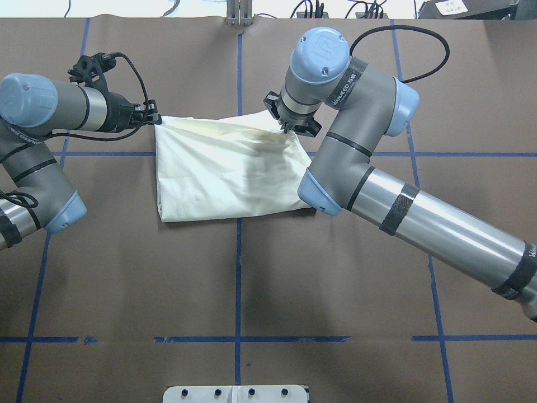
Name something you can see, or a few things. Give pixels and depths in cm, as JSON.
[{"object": "black power adapter box", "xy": [429, 9], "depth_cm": 112.2}, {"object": "aluminium frame post", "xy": [239, 12], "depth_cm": 99.5}]
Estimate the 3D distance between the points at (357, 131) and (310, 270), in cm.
34.6
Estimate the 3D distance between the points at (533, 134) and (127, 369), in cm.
104.2
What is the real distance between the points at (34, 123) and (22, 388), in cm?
48.9
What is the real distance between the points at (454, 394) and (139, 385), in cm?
58.8
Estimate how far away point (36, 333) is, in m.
0.758
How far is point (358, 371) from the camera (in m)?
0.738
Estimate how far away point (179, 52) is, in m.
0.997
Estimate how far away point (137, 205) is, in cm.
85.5
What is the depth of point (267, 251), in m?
0.822
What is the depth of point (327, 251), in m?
0.821
